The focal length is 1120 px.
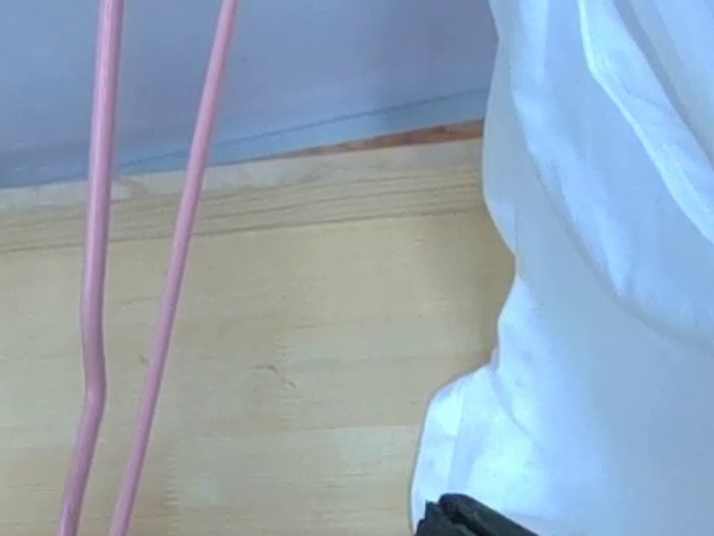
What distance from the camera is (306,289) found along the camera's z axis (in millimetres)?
632

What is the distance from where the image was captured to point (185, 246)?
633 millimetres

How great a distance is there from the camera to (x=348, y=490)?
58.0cm

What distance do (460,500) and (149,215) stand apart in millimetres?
516

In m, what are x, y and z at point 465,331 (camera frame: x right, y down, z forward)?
(0.054, 0.034, 0.616)

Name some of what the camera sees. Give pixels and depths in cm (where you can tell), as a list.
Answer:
- white garment [676,298]: 34.9 cm
- pink hanger [89,274]

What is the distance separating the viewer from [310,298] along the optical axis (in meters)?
0.63

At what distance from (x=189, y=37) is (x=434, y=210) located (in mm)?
165

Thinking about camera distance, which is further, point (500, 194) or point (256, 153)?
point (256, 153)

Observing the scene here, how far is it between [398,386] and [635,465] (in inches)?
6.41

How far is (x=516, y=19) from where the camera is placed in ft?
1.26

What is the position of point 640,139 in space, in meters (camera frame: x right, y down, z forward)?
(0.076, -0.035, 0.338)

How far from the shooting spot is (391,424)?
0.59 metres

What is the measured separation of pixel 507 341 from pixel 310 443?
112mm

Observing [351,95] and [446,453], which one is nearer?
[446,453]

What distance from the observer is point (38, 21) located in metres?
0.57

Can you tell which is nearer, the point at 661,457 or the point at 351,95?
the point at 661,457

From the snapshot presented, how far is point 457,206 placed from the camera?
0.65 metres
